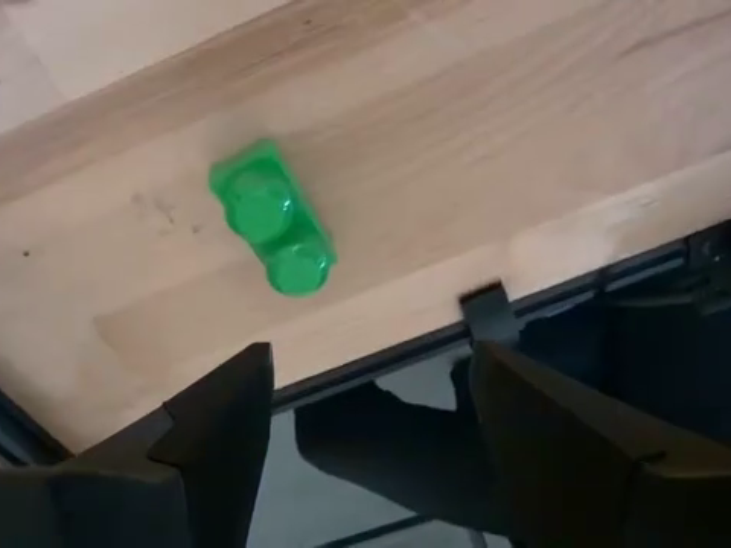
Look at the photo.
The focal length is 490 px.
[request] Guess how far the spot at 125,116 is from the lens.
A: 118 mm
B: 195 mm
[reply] B
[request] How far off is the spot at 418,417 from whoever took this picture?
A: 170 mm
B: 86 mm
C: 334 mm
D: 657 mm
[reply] C
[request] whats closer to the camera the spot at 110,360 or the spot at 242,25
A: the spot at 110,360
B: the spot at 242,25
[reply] B
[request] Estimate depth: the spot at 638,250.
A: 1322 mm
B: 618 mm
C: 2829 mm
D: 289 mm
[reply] D
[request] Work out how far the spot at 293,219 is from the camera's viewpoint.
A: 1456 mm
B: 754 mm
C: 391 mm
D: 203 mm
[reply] D
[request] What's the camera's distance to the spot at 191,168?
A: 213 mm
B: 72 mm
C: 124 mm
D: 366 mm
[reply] A
